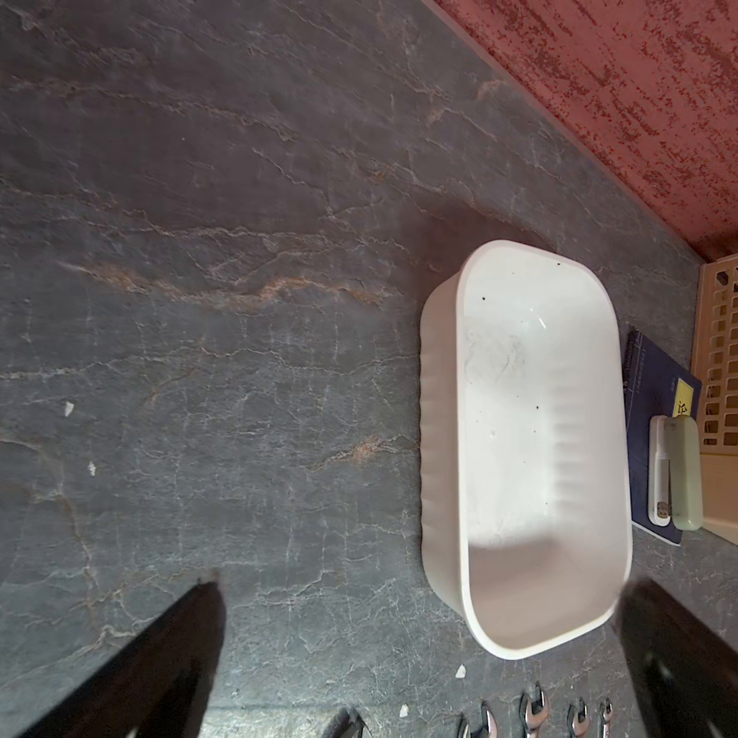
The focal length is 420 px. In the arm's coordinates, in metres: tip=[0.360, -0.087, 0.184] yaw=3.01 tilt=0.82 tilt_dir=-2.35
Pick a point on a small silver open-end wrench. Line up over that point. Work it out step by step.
Small silver open-end wrench: at (535, 705)
Going straight down, the gripper lands at: (256, 502)
Error right in the image ≈ 0.221 m
Error up in the image ≈ -0.167 m
Image right, in the arm's axes = (cos(yaw), sin(yaw)) = (cos(3.01), sin(3.01)) = (-0.991, 0.131)
Image up, in the arm's axes = (-sin(yaw), cos(yaw)) = (-0.131, -0.991)
Move = error right · image right + error up · image up = 0.221 · (-0.991, 0.131) + (-0.167) · (-0.131, -0.991) = (-0.197, 0.194) m
Goal = tip + move = (0.360, -0.087) + (-0.197, 0.194) = (0.163, 0.107) m
Distance to move = √((-0.197)² + 0.194²) = 0.276 m
Already lined up (within 0.02 m)? 0.276 ≥ 0.02, so no
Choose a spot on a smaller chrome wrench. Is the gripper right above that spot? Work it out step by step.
Smaller chrome wrench: at (576, 716)
Going straight down, the gripper lands at: (256, 502)
Error right in the image ≈ 0.268 m
Error up in the image ≈ -0.187 m
Image right, in the arm's axes = (cos(yaw), sin(yaw)) = (cos(3.01), sin(3.01)) = (-0.991, 0.131)
Image up, in the arm's axes = (-sin(yaw), cos(yaw)) = (-0.131, -0.991)
Move = error right · image right + error up · image up = 0.268 · (-0.991, 0.131) + (-0.187) · (-0.131, -0.991) = (-0.241, 0.220) m
Goal = tip + move = (0.360, -0.087) + (-0.241, 0.220) = (0.119, 0.133) m
Distance to move = √((-0.241)² + 0.220²) = 0.326 m
Lined up (within 0.02 m)? 0.326 ≥ 0.02, so no
